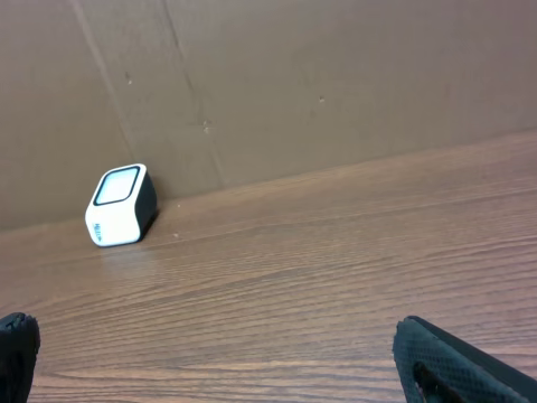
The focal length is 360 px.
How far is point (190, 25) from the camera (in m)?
0.55
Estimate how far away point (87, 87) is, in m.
0.63
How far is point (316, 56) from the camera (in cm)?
53.8
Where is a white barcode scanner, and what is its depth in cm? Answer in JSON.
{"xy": [120, 214], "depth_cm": 55.5}
